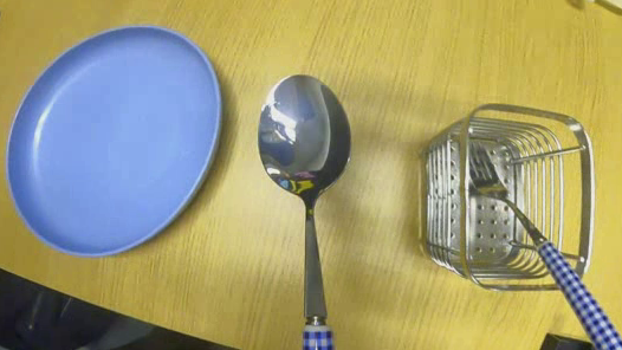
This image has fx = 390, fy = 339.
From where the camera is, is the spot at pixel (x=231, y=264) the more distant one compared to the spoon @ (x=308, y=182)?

yes

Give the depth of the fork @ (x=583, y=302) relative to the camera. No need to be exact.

Estimated at 5 in.

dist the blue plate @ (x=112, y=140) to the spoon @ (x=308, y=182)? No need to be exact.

Looks like 8 in.

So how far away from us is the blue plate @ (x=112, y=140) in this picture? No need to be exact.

Its depth is about 11 in.

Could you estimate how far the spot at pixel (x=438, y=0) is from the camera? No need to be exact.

12 in, roughly.

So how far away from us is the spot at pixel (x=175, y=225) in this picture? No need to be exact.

It's 11 in away.

